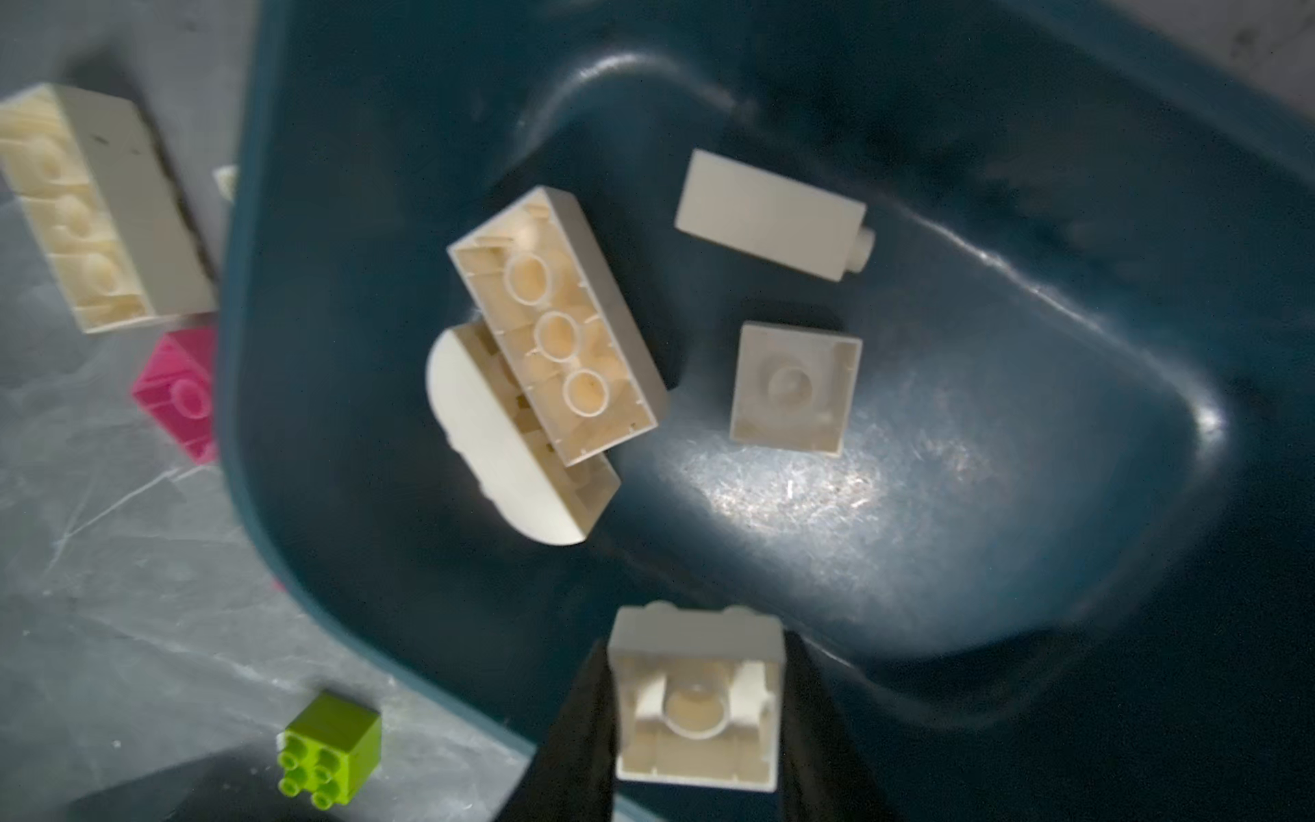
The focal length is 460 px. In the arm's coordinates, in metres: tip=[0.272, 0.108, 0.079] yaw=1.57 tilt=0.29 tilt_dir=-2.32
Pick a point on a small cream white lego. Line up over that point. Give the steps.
Small cream white lego: pixel (796, 369)
Spot straight below the gripper: (681, 658)
Offset right in the image ≈ 0.021 m
Offset up in the image ≈ 0.047 m
Image right, in the arm's axes = (cos(yaw), sin(yaw)) = (cos(1.57), sin(1.57)) = (0.001, 1.000)
Image up, in the arm's axes = (-sin(yaw), cos(yaw)) = (-1.000, 0.001)
Move = offset right · image right + offset up · image up = 0.021 · (0.001, 1.000) + 0.047 · (-1.000, 0.001) = (-0.047, 0.021) m
Target = tip + move = (0.272, 0.108) + (-0.047, 0.021) = (0.225, 0.129) m
Length of the move = √((-0.047)² + 0.021²) = 0.051 m
Lined up already (within 0.02 m)? 0.051 ≥ 0.02, so no
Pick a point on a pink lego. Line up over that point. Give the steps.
Pink lego: pixel (171, 389)
Spot straight below the gripper: (681, 658)
Offset right in the image ≈ -0.185 m
Offset up in the image ≈ 0.035 m
Image right, in the arm's axes = (cos(yaw), sin(yaw)) = (cos(1.57), sin(1.57)) = (0.001, 1.000)
Image up, in the arm's axes = (-sin(yaw), cos(yaw)) = (-1.000, 0.001)
Move = offset right · image right + offset up · image up = -0.185 · (0.001, 1.000) + 0.035 · (-1.000, 0.001) = (-0.035, -0.185) m
Target = tip + move = (0.272, 0.108) + (-0.035, -0.185) = (0.237, -0.077) m
Length of the move = √((-0.035)² + (-0.185)²) = 0.188 m
Lined up already (within 0.02 m)? 0.188 ≥ 0.02, so no
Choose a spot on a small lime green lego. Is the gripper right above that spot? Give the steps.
Small lime green lego: pixel (331, 740)
Spot straight below the gripper: (681, 658)
Offset right in the image ≈ -0.169 m
Offset up in the image ≈ -0.116 m
Image right, in the arm's axes = (cos(yaw), sin(yaw)) = (cos(1.57), sin(1.57)) = (0.001, 1.000)
Image up, in the arm's axes = (-sin(yaw), cos(yaw)) = (-1.000, 0.001)
Move = offset right · image right + offset up · image up = -0.169 · (0.001, 1.000) + (-0.116) · (-1.000, 0.001) = (0.116, -0.169) m
Target = tip + move = (0.272, 0.108) + (0.116, -0.169) = (0.388, -0.061) m
Length of the move = √(0.116² + (-0.169)²) = 0.205 m
Lined up (within 0.02 m)? 0.205 ≥ 0.02, so no
